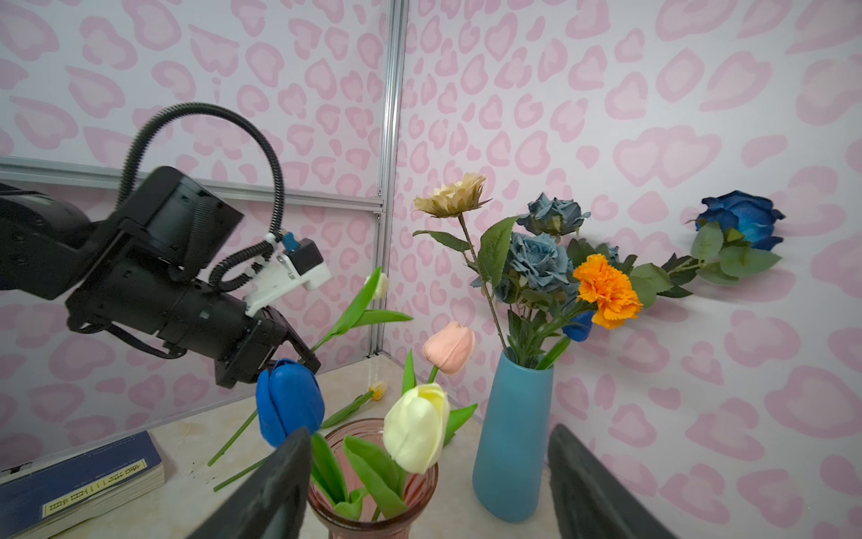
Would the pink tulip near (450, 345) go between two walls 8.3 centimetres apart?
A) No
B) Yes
B) Yes
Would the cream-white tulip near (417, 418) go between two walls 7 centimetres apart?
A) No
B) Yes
B) Yes
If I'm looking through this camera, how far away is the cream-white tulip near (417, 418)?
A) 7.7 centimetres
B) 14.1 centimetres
B) 14.1 centimetres
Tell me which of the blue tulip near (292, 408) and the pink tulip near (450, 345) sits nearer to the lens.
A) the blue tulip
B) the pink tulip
A) the blue tulip
